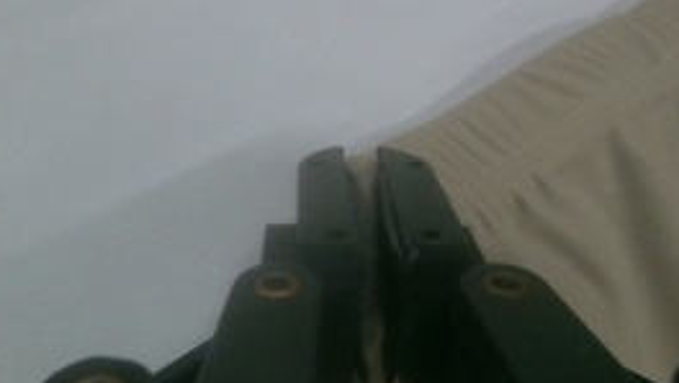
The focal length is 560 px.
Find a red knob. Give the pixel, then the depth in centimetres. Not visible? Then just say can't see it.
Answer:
can't see it
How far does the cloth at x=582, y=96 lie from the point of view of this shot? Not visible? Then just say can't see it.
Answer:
14.4 centimetres
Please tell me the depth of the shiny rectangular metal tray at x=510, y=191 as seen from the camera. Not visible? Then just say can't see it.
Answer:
can't see it
